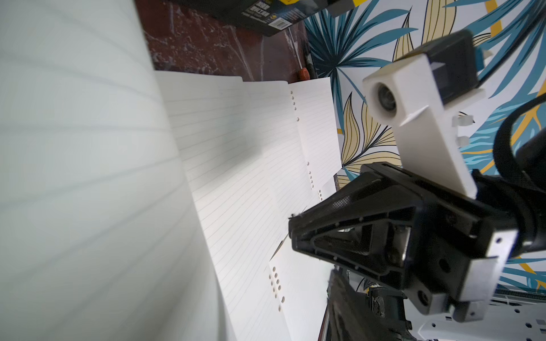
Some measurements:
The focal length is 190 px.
The page at (311,93): left or right of the hand?
Right.
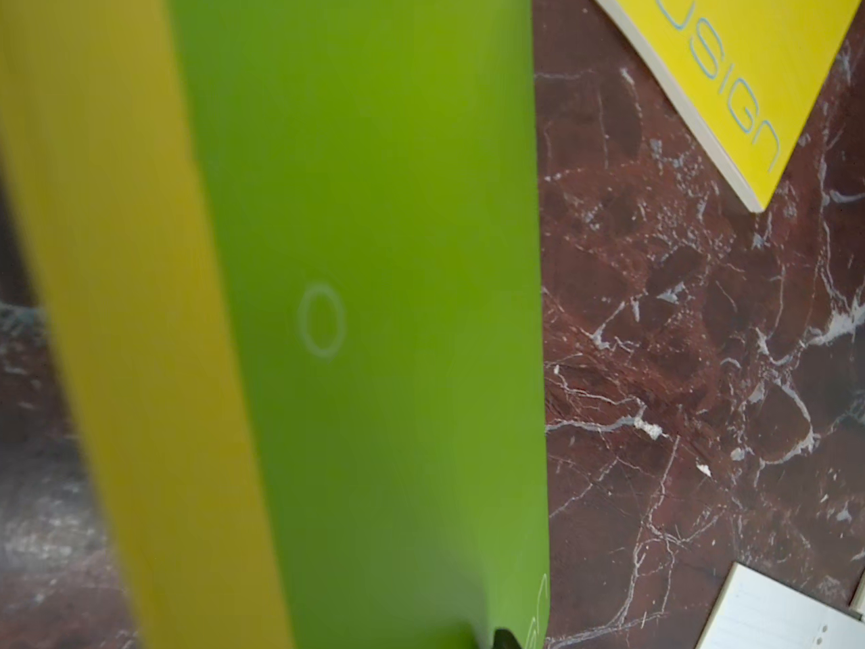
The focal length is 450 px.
The notebook at (736,50): left or right of the hand?
Right.
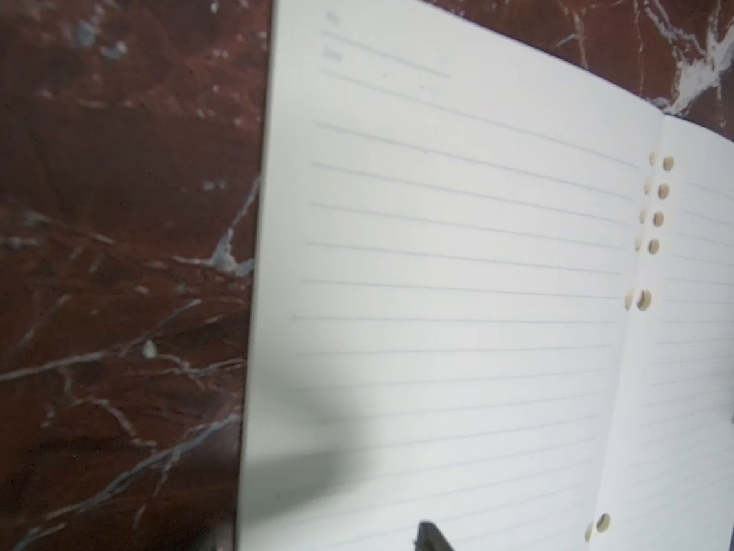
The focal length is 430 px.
The notebook at (525,250): left or right of the hand?
Right.
